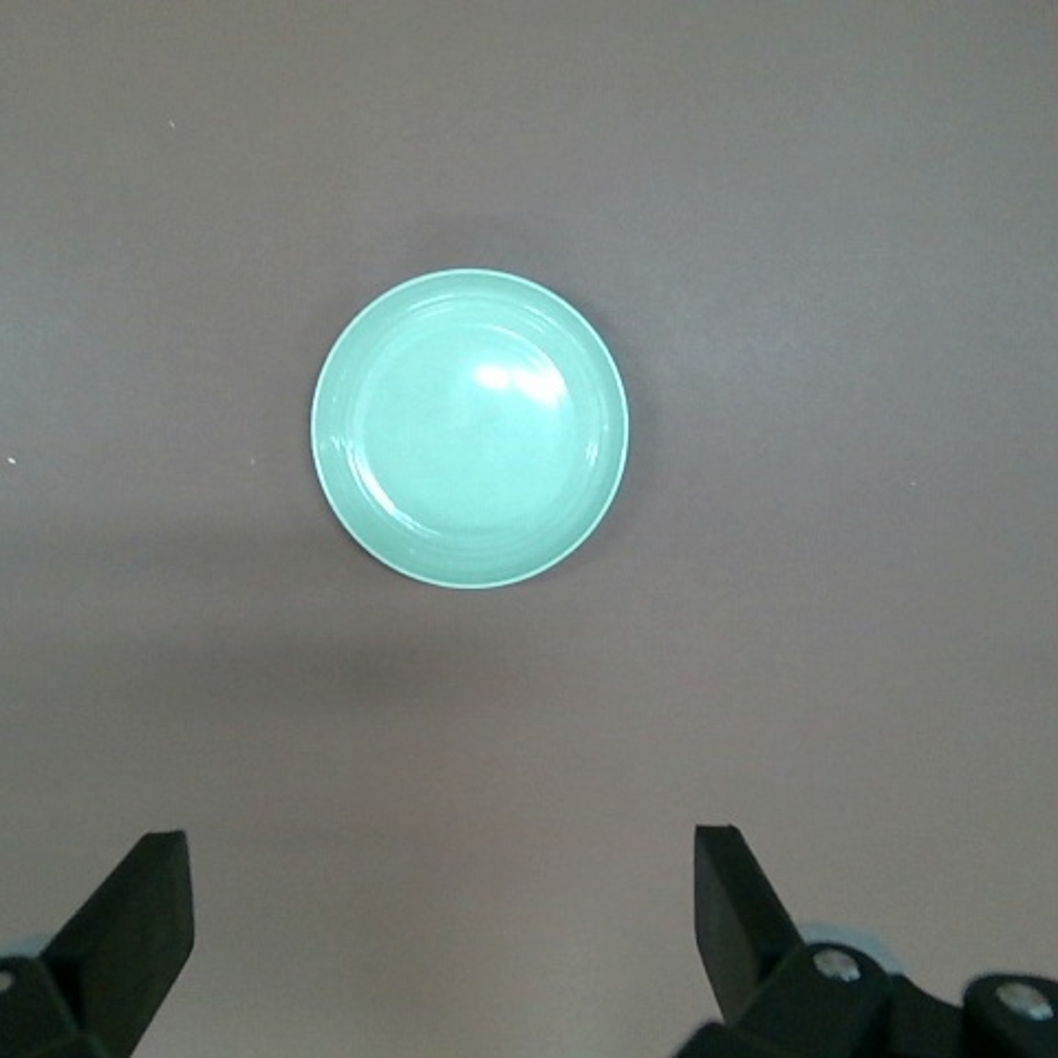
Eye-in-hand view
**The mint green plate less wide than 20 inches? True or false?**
true

